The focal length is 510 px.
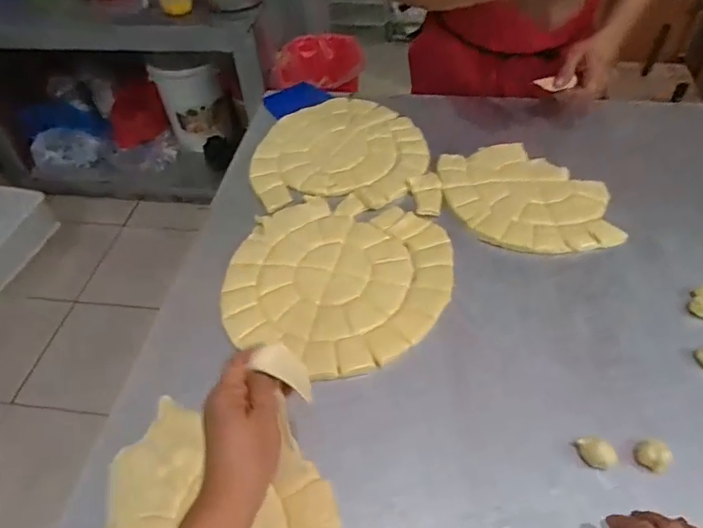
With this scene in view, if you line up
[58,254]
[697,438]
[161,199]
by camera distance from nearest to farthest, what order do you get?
[697,438] < [58,254] < [161,199]

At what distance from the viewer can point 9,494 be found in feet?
4.861

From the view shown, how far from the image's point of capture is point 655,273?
0.694 meters

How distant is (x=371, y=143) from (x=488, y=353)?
1.549ft

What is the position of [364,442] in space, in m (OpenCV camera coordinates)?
(0.015, 0.195, 0.553)

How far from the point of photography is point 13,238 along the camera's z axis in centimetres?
197.3

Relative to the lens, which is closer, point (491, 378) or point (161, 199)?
point (491, 378)

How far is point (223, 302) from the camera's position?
0.683m

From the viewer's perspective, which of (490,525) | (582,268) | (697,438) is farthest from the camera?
(582,268)

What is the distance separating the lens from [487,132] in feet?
3.203

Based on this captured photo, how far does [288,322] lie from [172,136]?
1.982 m

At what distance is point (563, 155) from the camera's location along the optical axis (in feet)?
3.050

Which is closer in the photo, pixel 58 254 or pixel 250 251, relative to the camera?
pixel 250 251

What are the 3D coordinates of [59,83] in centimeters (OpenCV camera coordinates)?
(-138.1, -85.1, 238.9)

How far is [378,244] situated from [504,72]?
49.7 centimetres

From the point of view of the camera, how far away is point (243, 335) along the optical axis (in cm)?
63.4

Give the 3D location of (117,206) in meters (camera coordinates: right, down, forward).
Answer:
(-0.952, -0.232, 2.061)

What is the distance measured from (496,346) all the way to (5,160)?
254.1 cm

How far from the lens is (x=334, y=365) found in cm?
61.1

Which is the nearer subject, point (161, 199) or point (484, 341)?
point (484, 341)

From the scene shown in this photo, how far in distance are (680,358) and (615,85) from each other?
1854 millimetres

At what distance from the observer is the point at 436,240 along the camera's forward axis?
74.8 centimetres

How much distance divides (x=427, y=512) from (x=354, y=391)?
147 millimetres
